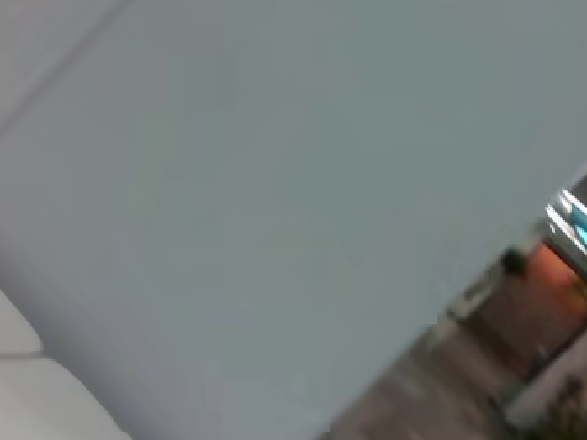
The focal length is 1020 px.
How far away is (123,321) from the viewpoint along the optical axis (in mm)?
833

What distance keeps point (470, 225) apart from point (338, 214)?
101 mm

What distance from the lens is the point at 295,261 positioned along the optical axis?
0.798 meters

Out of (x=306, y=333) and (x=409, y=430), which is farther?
(x=409, y=430)

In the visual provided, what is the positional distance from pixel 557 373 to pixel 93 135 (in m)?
5.828

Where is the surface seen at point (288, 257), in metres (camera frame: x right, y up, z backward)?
(-0.004, -0.030, -0.799)

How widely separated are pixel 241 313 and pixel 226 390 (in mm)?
62

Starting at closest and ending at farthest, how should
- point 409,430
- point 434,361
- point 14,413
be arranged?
1. point 14,413
2. point 409,430
3. point 434,361

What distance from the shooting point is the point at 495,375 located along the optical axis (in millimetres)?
6448

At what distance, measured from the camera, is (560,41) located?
2.466 feet

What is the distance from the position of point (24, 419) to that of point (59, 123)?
0.875ft

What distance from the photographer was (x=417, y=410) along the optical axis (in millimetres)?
5617

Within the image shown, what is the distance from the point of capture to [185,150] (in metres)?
0.826

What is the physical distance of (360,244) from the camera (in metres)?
0.785

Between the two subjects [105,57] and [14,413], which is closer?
[14,413]

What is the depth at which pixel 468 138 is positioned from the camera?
767 millimetres

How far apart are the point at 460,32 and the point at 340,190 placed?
15.1cm

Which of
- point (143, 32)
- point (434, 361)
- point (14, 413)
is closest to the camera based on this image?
point (14, 413)

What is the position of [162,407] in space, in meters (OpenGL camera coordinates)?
(-0.104, -0.149, -0.821)

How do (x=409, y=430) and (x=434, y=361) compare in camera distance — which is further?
(x=434, y=361)

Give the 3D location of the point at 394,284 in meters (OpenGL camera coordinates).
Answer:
(0.077, -0.049, -0.778)

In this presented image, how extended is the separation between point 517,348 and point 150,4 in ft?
19.223

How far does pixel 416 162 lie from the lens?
776 mm
